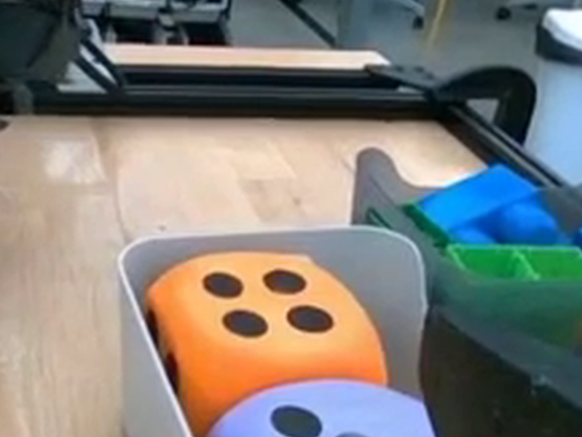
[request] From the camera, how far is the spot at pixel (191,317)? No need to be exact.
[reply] Close to 33 cm.
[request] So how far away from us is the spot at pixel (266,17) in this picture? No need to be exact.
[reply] 361 cm.
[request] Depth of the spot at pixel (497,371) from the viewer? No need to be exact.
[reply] Around 9 cm.
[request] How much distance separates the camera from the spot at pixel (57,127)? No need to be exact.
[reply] The depth is 66 cm.
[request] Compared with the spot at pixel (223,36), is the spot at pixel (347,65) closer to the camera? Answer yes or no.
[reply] Yes.
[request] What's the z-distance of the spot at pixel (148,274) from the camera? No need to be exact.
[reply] The spot at pixel (148,274) sits about 37 cm away.
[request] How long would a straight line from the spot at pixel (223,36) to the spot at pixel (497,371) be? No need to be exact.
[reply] Looks like 242 cm.
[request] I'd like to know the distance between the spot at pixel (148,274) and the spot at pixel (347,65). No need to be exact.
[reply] roughly 53 cm
